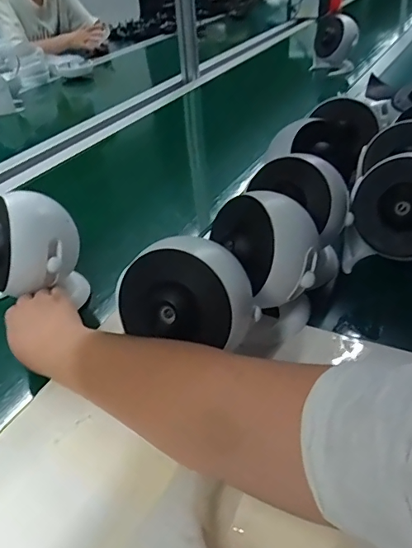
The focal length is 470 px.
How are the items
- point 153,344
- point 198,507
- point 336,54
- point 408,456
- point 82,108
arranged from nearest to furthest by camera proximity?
point 408,456 → point 198,507 → point 153,344 → point 336,54 → point 82,108

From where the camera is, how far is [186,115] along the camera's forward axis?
4.727ft

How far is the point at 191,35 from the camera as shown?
129.2 centimetres

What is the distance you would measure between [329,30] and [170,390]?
1.270m

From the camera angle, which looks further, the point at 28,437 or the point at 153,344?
the point at 28,437

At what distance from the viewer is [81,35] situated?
169.7 cm

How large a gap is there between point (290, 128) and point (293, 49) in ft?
5.730

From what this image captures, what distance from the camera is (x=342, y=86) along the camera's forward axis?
4.312 ft

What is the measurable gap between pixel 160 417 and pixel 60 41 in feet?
5.807

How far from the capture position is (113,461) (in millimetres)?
361

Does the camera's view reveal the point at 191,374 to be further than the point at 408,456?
Yes

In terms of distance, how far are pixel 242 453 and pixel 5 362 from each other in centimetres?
30.8

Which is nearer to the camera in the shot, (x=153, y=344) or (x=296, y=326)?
(x=153, y=344)

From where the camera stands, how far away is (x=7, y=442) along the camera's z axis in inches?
15.55

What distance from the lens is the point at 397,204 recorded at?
0.502 metres

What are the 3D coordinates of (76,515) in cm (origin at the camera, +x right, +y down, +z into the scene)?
(-9.5, 17.8, 33.6)

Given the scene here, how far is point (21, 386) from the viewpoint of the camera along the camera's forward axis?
45.5 cm

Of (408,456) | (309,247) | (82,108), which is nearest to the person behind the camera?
(408,456)

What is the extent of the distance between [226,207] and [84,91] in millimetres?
1321

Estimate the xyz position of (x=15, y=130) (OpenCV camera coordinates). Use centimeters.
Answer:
(-53.1, -40.0, 127.8)

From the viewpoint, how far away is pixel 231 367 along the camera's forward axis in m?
0.292

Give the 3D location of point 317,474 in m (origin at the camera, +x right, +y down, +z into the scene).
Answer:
(0.055, 0.099, 0.231)

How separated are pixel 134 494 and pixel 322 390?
175 millimetres
